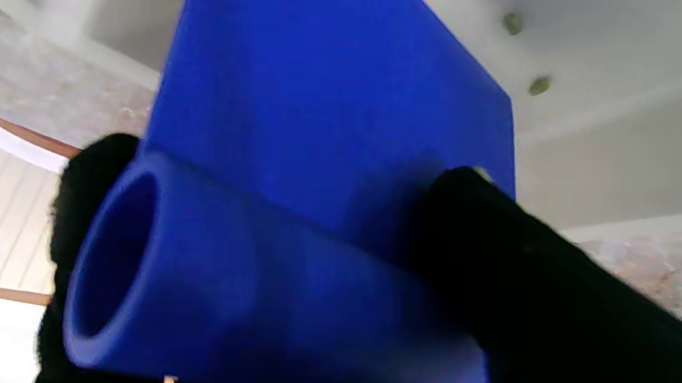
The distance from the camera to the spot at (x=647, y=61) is 15.4 cm.
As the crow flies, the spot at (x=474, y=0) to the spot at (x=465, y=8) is 0.4 cm.
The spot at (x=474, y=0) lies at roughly 14.1 cm from the camera.
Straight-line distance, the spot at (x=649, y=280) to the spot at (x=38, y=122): 43.6 cm.
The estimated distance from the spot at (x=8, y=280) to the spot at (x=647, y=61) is 33.7 cm.
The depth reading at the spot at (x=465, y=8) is 14.5 cm.
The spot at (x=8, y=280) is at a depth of 26.7 cm.
